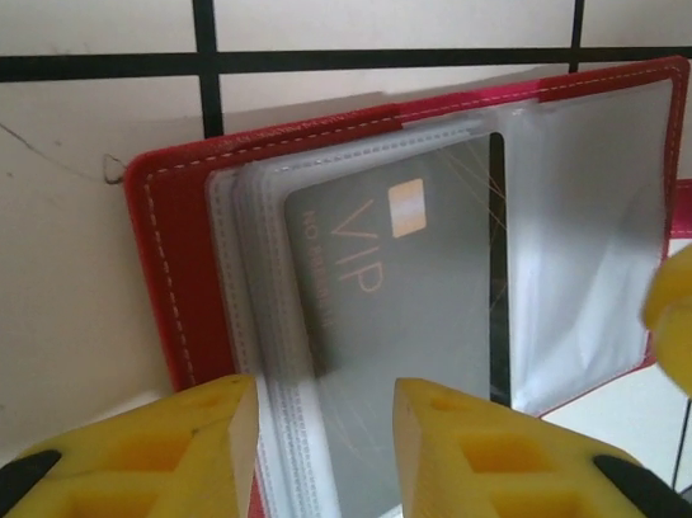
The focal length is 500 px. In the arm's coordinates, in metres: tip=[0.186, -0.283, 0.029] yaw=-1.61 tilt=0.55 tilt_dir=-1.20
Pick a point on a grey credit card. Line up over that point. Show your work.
Grey credit card: at (404, 291)
Going straight down, the gripper lands at: (305, 378)
Offset right in the picture ~ 0.023 m
Offset up in the picture ~ 0.014 m
Picture right, in the arm's axes = (cos(yaw), sin(yaw)) = (cos(-1.61), sin(-1.61)) = (-0.039, -0.999)
Picture up, in the arm's axes = (-sin(yaw), cos(yaw)) = (0.999, -0.039)
Move = offset right * picture right + offset up * picture up = 0.023 * (-0.039, -0.999) + 0.014 * (0.999, -0.039) = (0.013, -0.024) m
New position = tip + move = (0.186, -0.283) + (0.013, -0.024) = (0.199, -0.307) m
Distance to move = sqrt(0.013**2 + (-0.024)**2) = 0.027 m
Lined up before moving (within 0.02 m)? 0.027 >= 0.02, so no
